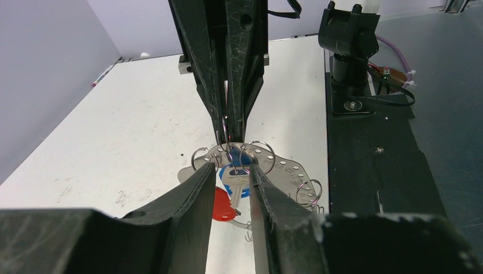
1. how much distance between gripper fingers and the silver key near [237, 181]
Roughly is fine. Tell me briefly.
Around 3 cm to the silver key near [237, 181].
